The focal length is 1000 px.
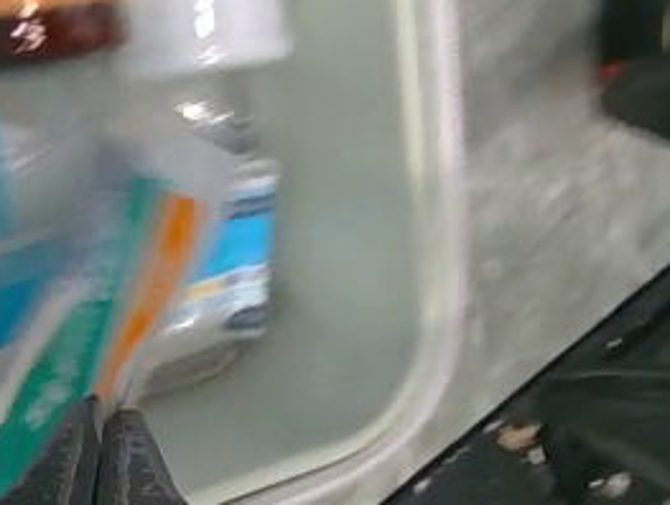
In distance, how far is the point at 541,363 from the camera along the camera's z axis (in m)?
0.394

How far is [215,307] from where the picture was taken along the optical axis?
0.273m

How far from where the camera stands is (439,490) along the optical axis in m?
0.366

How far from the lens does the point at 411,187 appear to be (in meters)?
0.243

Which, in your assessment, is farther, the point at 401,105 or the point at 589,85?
the point at 589,85

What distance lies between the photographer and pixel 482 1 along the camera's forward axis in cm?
36.1

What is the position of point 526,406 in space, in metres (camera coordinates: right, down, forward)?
(0.070, 0.058, 0.389)

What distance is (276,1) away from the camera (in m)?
0.252

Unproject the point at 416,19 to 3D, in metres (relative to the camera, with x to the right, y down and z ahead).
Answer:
(0.017, -0.053, 0.236)

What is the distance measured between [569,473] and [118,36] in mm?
256

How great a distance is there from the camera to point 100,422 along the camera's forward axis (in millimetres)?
131

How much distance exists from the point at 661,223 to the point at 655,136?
0.202 metres

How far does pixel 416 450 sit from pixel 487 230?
3.22 inches

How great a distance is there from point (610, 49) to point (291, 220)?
0.174 metres

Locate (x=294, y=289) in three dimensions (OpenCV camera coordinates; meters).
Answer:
(-0.012, 0.011, 0.287)

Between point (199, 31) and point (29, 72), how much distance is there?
4.4 cm

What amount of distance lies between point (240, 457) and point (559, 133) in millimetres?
211

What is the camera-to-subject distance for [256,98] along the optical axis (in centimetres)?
27.6

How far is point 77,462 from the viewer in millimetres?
111
